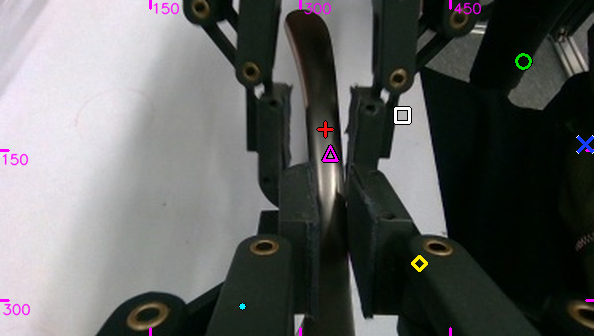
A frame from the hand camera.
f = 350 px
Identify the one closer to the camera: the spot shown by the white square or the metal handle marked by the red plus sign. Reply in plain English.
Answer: The metal handle marked by the red plus sign is closer.
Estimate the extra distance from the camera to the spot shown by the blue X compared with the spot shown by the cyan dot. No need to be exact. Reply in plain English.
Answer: I'd say 14 centimeters.
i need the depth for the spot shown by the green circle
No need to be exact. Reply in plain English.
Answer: Close to 37 centimeters.
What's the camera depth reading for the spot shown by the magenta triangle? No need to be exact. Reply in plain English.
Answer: The camera is 10 centimeters from the spot shown by the magenta triangle.
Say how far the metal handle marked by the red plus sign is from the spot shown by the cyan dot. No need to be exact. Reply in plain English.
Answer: My estimate is 6 centimeters.
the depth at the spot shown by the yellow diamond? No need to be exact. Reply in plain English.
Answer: Around 6 centimeters.
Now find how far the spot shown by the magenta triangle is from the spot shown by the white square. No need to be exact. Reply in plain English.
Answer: Around 11 centimeters.
